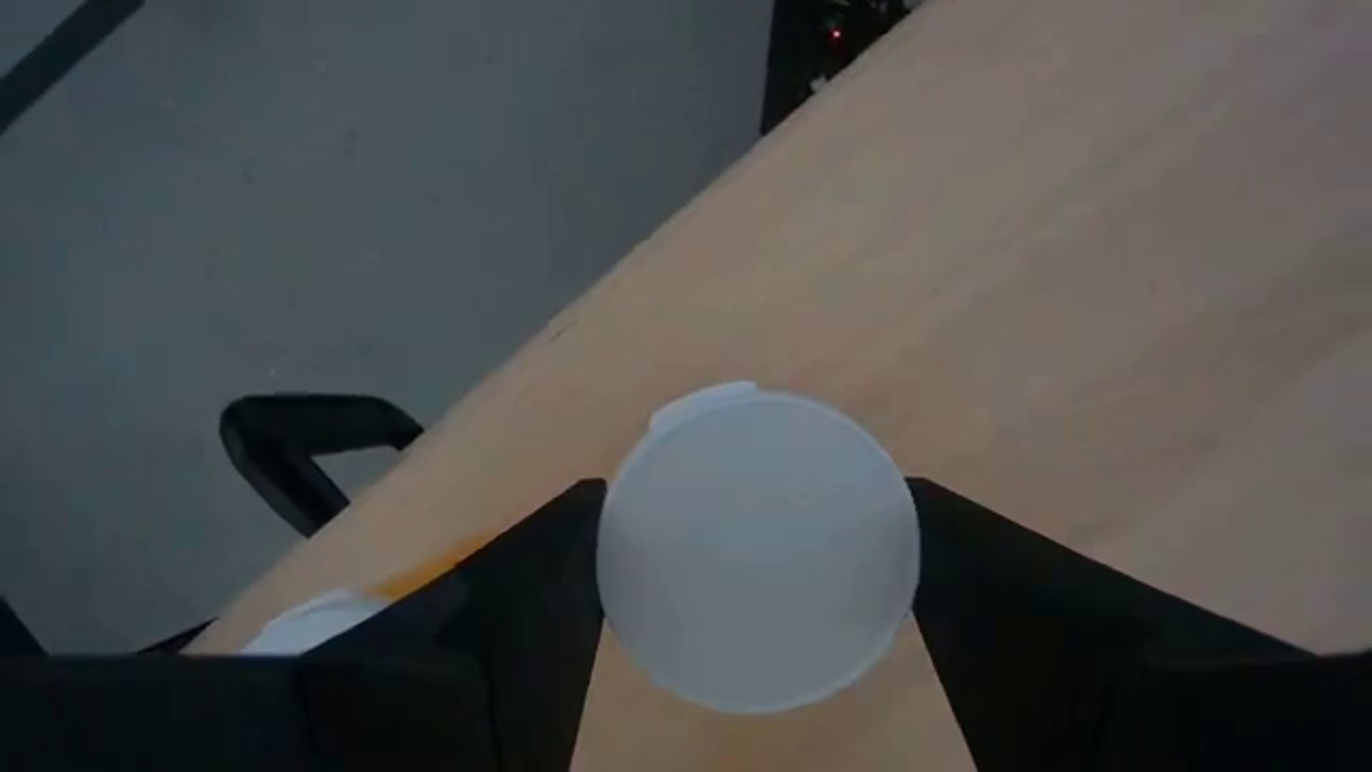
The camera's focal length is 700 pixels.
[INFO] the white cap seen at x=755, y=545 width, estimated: 4.5 cm
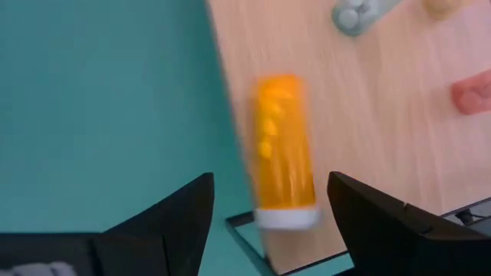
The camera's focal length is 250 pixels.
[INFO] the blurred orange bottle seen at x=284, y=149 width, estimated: 2.6 cm
